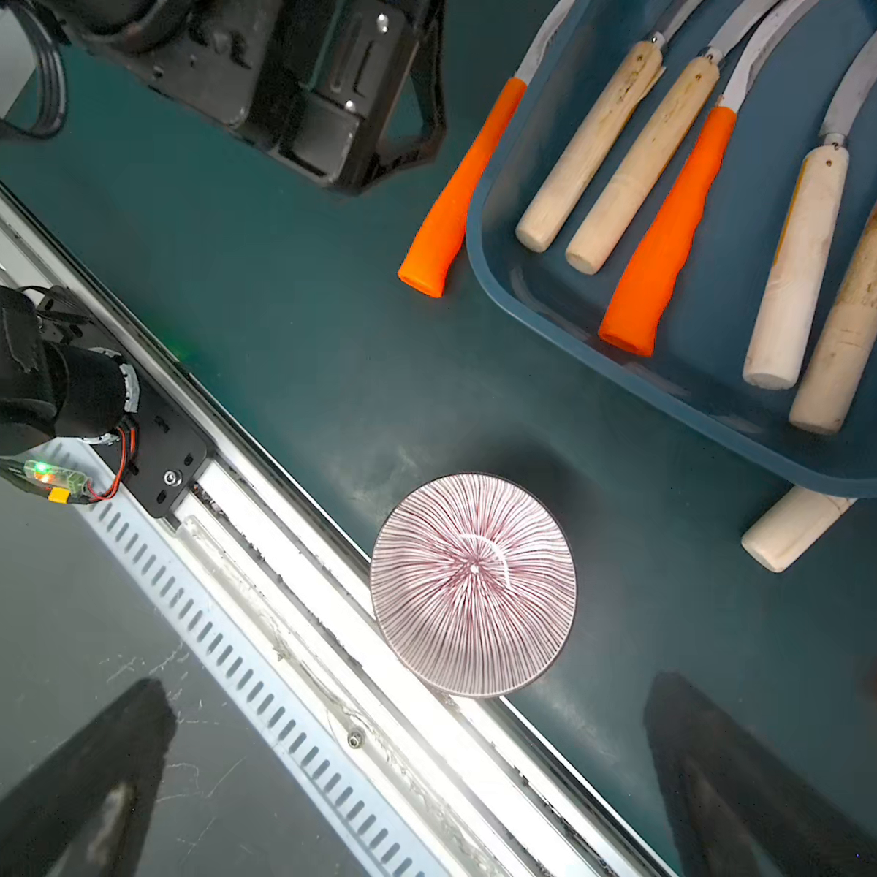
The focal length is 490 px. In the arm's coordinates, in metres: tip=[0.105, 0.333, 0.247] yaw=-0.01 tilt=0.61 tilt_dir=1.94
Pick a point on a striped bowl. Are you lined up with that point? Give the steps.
Striped bowl: pixel (476, 586)
Where the gripper would land if lowered vertically: (484, 553)
Error right in the picture: about -0.005 m
Error up in the picture: about -0.018 m
Picture right, in the arm's axes = (cos(yaw), sin(yaw)) = (cos(-0.01), sin(-0.01)) = (1.000, -0.010)
Picture up, in the arm's axes = (-sin(yaw), cos(yaw)) = (0.010, 1.000)
Move = error right * picture right + error up * picture up = -0.005 * (1.000, -0.010) + (-0.018) * (0.010, 1.000) = (-0.005, -0.018) m
New position = tip + move = (0.105, 0.333) + (-0.005, -0.018) = (0.100, 0.315) m
Length of the move = sqrt((-0.005)^2 + (-0.018)^2) = 0.019 m
Lined up (within 0.02 m)? 0.019 < 0.02, so yes
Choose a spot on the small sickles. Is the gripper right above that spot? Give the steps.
Small sickles: pixel (666, 228)
Where the gripper would land if lowered vertically: (484, 553)
Error right in the picture: about 0.107 m
Error up in the picture: about 0.179 m
Picture right, in the arm's axes = (cos(yaw), sin(yaw)) = (cos(-0.01), sin(-0.01)) = (1.000, -0.010)
Picture up, in the arm's axes = (-sin(yaw), cos(yaw)) = (0.010, 1.000)
Move = error right * picture right + error up * picture up = 0.107 * (1.000, -0.010) + 0.179 * (0.010, 1.000) = (0.109, 0.178) m
New position = tip + move = (0.105, 0.333) + (0.109, 0.178) = (0.214, 0.511) m
Length of the move = sqrt(0.109^2 + 0.178^2) = 0.209 m
Lined up (within 0.02 m)? 0.209 >= 0.02, so no
